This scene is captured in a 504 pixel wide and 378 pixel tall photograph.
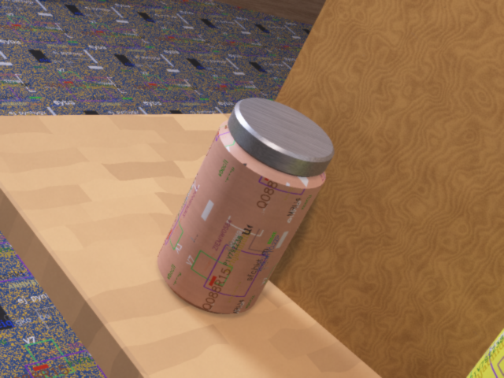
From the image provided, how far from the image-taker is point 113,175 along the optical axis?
0.677 m

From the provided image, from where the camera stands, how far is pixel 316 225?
61.8cm

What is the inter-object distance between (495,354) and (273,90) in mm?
2864

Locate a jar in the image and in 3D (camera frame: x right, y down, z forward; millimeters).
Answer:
(244, 205), at (-5, 10, 539)

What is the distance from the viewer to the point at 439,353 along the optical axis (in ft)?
1.907

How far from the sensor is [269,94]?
10.619 ft

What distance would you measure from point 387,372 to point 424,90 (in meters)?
0.197

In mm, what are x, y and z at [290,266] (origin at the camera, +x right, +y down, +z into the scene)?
(28, 56, 636)

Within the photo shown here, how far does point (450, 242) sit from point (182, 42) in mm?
2813

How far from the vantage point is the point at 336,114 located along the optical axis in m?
0.593

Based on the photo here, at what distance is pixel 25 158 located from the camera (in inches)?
25.33

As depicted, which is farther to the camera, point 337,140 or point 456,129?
point 337,140

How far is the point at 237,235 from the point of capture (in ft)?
1.800

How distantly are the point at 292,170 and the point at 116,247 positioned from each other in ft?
0.483

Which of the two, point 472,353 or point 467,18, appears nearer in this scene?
point 467,18

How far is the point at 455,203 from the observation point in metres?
0.556

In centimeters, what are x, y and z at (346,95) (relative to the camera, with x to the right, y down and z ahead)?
(6.3, -6.3, 58.6)
